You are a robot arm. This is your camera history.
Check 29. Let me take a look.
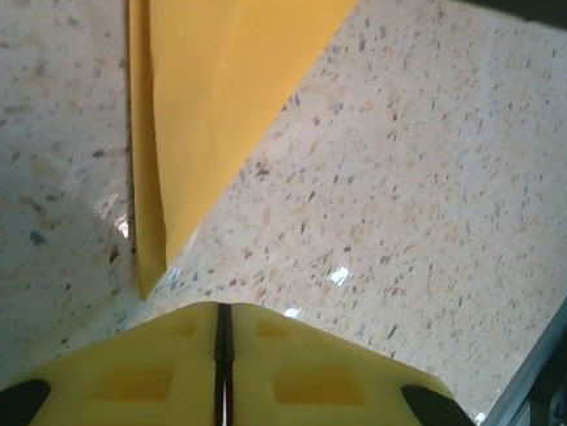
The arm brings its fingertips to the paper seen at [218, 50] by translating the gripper 0.2 centimeters to the left, 4.2 centimeters up and 3.3 centimeters forward.
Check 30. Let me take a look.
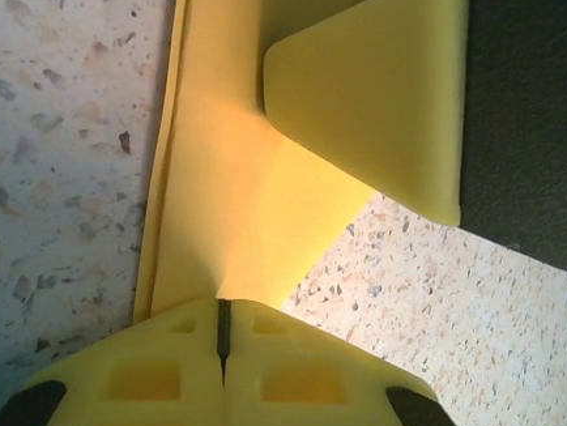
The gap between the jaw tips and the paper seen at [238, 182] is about 2.7 centimeters.
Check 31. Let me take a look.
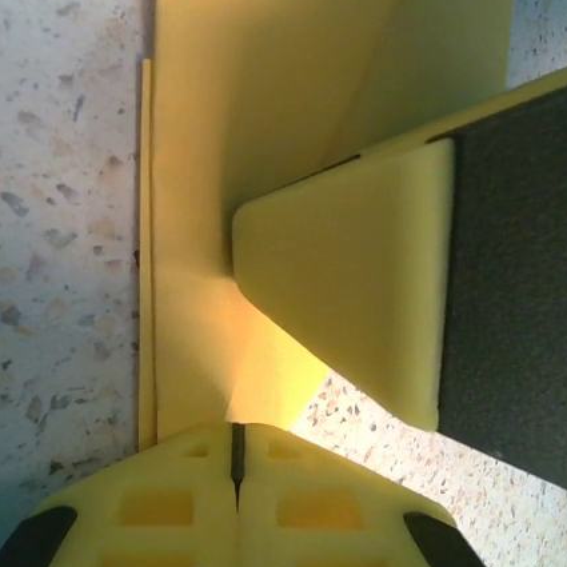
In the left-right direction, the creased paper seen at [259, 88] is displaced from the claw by 0.3 centimeters to the right.
